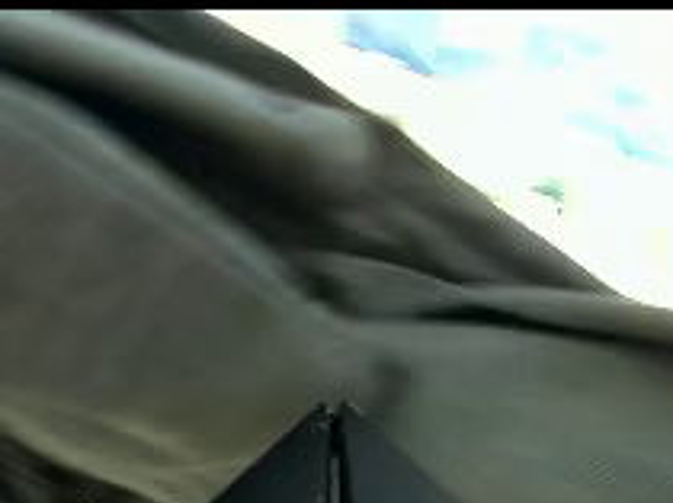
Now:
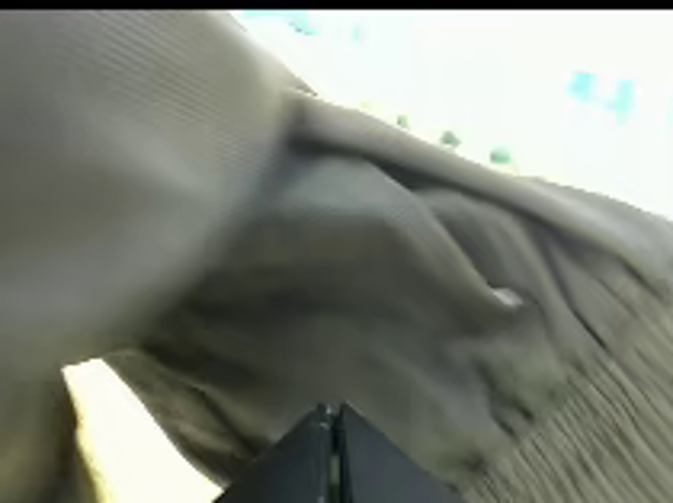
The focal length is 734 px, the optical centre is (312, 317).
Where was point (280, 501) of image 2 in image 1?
on the gripper
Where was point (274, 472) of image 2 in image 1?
on the gripper
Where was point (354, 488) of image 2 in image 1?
on the gripper
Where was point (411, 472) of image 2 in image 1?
on the gripper
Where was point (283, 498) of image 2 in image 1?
on the gripper
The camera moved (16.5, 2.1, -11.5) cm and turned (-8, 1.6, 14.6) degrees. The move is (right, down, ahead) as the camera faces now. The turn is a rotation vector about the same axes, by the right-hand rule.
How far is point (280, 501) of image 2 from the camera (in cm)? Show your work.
Match in image 1: it moves with the camera, so can't triangulate
Depth ≈ 11.6 cm
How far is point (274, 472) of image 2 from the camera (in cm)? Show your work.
Match in image 1: it moves with the camera, so can't triangulate
Depth ≈ 12.7 cm
